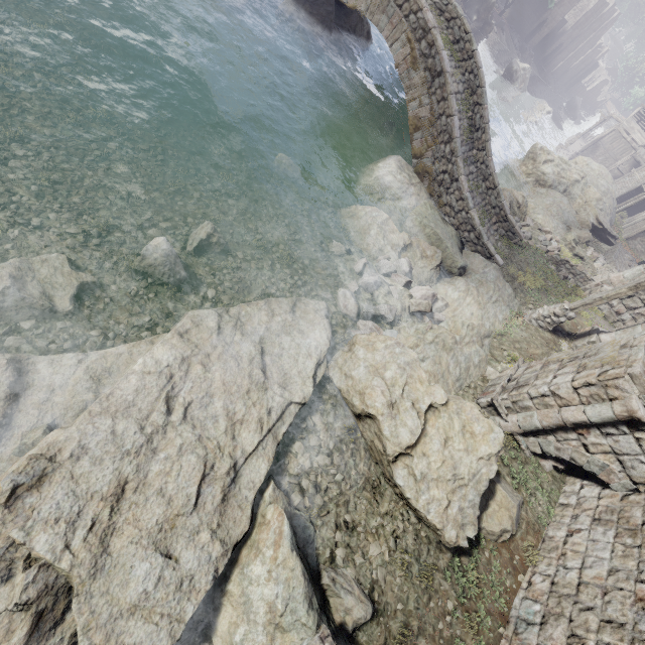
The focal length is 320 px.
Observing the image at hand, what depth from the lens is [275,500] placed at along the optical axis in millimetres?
5719

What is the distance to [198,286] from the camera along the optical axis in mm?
7754

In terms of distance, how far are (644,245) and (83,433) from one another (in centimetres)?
4511

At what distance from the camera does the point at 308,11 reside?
572 inches

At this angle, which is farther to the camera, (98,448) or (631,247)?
(631,247)

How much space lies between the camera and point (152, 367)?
5660mm

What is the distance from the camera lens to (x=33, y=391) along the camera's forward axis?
16.6 ft

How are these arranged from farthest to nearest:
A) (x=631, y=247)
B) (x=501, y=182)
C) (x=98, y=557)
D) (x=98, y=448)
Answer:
(x=631, y=247) → (x=501, y=182) → (x=98, y=448) → (x=98, y=557)

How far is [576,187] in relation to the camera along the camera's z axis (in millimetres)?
25703

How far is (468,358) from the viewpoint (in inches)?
399

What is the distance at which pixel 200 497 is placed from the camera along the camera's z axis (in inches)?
197

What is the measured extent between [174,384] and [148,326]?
5.75 ft

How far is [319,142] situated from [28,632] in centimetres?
1520

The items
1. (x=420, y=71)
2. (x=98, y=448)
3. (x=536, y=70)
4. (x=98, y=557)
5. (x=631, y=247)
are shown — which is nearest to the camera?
(x=98, y=557)

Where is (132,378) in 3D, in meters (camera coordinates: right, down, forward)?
(-3.19, 0.94, 5.42)

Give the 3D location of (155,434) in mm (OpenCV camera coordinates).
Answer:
(-2671, 1799, 5164)

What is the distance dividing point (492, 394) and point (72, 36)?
51.8ft

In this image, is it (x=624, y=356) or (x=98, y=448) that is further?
(x=624, y=356)

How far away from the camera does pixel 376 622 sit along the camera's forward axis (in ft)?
18.1

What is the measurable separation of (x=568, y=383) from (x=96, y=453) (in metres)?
9.35

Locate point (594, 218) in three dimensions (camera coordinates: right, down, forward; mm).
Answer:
(20278, -7788, 24078)

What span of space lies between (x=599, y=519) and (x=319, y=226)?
10.6m

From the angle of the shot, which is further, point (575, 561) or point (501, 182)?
point (501, 182)
